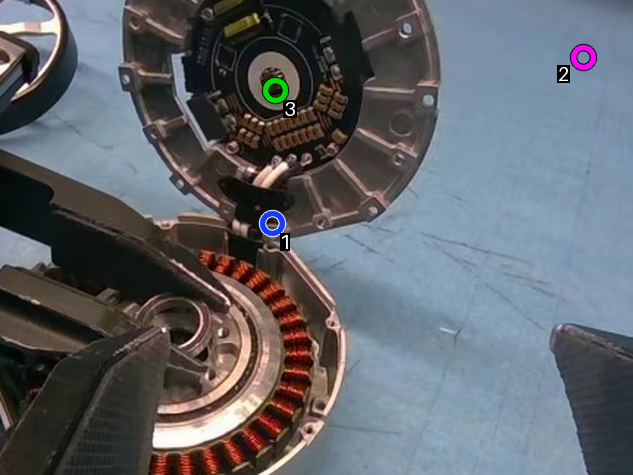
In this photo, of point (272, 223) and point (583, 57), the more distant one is point (583, 57).
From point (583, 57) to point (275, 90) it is 0.310 m.
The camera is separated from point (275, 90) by 0.166 m.
